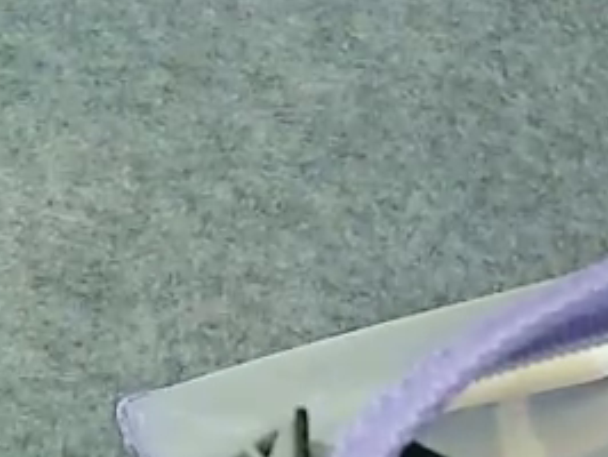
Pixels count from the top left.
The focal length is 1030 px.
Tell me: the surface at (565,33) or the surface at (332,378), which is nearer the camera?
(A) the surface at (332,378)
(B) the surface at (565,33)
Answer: (A) the surface at (332,378)
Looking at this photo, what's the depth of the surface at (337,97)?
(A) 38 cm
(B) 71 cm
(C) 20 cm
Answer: (A) 38 cm
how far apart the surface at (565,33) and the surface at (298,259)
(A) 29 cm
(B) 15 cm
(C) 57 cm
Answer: (B) 15 cm
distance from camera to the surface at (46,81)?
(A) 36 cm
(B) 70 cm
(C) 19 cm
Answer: (A) 36 cm
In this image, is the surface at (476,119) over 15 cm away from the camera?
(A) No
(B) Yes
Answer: (B) Yes
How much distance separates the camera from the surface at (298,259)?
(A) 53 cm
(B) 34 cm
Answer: (B) 34 cm
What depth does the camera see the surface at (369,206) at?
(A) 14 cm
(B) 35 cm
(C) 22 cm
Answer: (B) 35 cm
